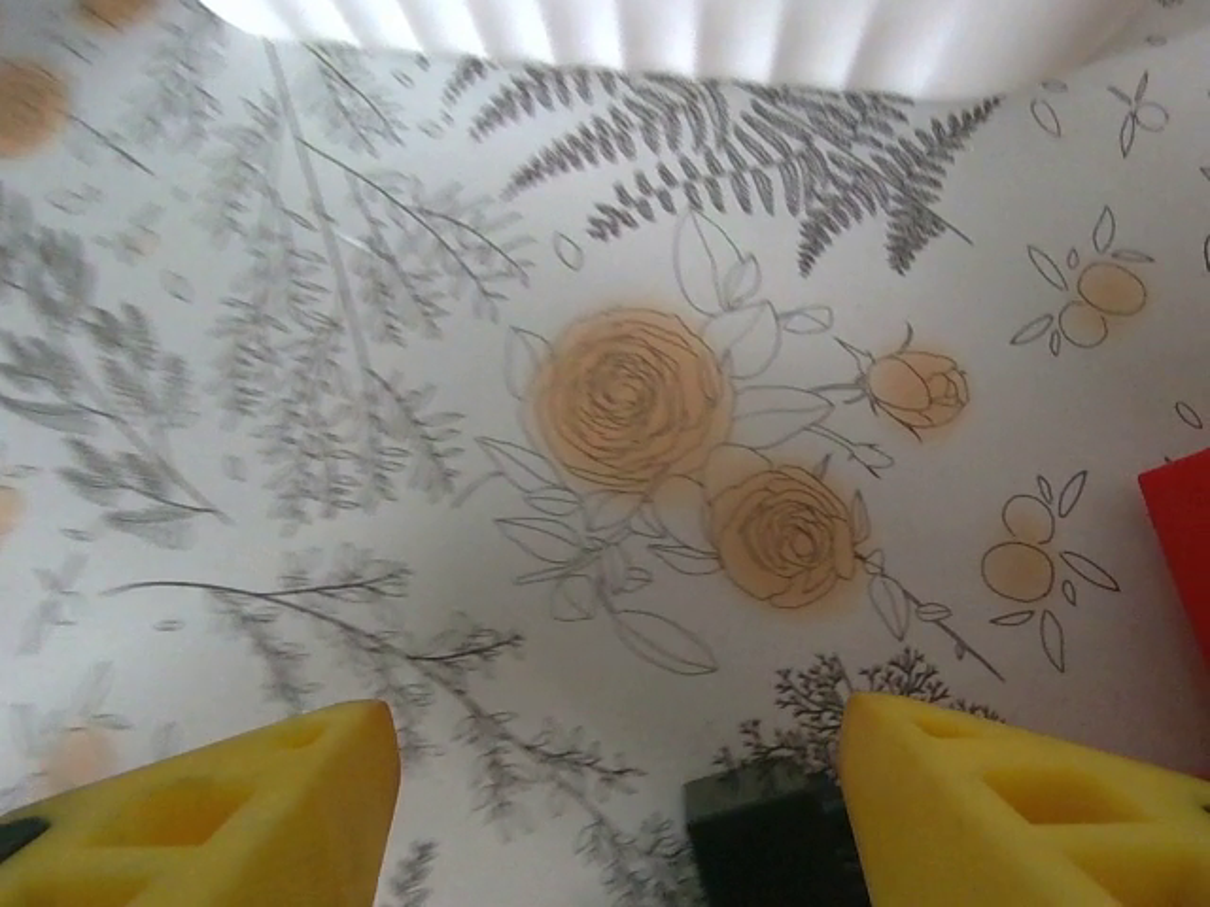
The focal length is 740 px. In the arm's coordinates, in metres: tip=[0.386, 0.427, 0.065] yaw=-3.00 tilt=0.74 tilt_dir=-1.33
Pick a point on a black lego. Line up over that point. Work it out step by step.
Black lego: at (776, 839)
Going straight down, the gripper lands at: (640, 716)
Error right in the picture ≈ 0.020 m
Error up in the picture ≈ -0.015 m
Picture right, in the arm's axes = (cos(yaw), sin(yaw)) = (cos(-3.00), sin(-3.00)) = (-0.990, -0.141)
Picture up, in the arm's axes = (-sin(yaw), cos(yaw)) = (0.141, -0.990)
Move = error right × picture right + error up × picture up = 0.020 × (-0.990, -0.141) + (-0.015) × (0.141, -0.990) = (-0.022, 0.012) m
New position = tip + move = (0.386, 0.427) + (-0.022, 0.012) = (0.364, 0.439) m
Length of the move = √((-0.022)² + 0.012²) = 0.025 m
Lined up before the move (within 0.02 m)? 0.025 ≥ 0.02, so no
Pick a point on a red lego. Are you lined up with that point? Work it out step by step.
Red lego: at (1182, 548)
Going straight down, the gripper lands at: (640, 716)
Error right in the picture ≈ 0.095 m
Error up in the picture ≈ 0.026 m
Picture right, in the arm's axes = (cos(yaw), sin(yaw)) = (cos(-3.00), sin(-3.00)) = (-0.990, -0.141)
Picture up, in the arm's axes = (-sin(yaw), cos(yaw)) = (0.141, -0.990)
Move = error right × picture right + error up × picture up = 0.095 × (-0.990, -0.141) + 0.026 × (0.141, -0.990) = (-0.090, -0.039) m
New position = tip + move = (0.386, 0.427) + (-0.090, -0.039) = (0.296, 0.388) m
Length of the move = √((-0.090)² + (-0.039)²) = 0.098 m
Lined up (within 0.02 m)? 0.098 ≥ 0.02, so no
